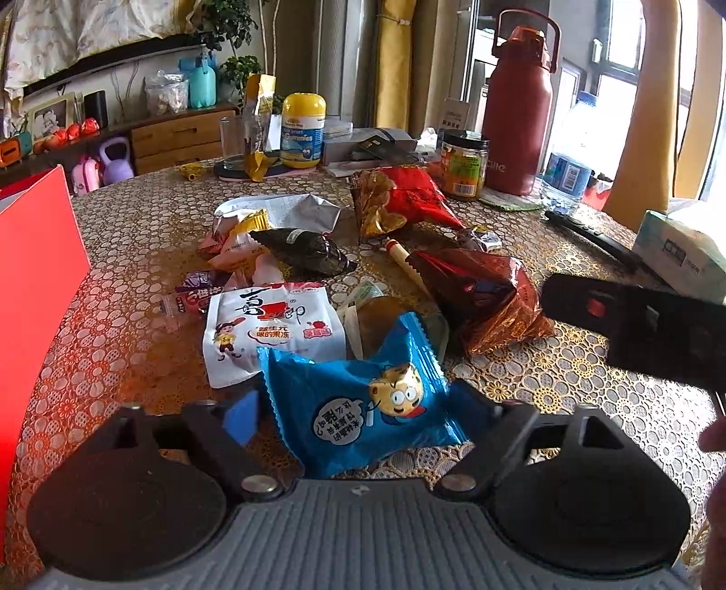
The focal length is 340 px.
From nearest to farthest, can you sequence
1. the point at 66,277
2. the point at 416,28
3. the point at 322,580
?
the point at 322,580 → the point at 66,277 → the point at 416,28

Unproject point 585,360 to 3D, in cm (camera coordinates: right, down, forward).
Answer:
(15.7, 3.9, 19.7)

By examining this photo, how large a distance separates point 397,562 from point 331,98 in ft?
5.40

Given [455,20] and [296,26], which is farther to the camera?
[296,26]

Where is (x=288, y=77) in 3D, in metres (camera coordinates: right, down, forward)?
(-0.344, -1.097, 1.363)

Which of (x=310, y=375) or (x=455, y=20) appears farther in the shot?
(x=455, y=20)

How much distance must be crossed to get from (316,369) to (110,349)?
151 millimetres

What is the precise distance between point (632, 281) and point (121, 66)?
2.00 metres

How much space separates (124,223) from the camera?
31.3 cm

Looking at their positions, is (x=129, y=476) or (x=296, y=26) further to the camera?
(x=296, y=26)

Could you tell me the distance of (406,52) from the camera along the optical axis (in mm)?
1193

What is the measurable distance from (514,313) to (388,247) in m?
0.14

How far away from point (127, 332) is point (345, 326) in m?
0.15

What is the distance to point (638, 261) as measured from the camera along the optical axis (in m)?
0.30

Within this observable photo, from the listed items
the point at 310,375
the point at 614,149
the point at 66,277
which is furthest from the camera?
the point at 614,149

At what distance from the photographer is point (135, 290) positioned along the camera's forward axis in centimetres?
22.3

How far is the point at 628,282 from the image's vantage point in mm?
288

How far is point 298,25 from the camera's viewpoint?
1201 millimetres

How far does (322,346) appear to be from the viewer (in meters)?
0.15

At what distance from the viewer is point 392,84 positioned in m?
1.27

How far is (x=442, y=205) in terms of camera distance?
11.25 inches

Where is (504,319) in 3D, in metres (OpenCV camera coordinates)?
(0.072, 0.008, 0.160)

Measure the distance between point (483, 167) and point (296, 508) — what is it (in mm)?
414
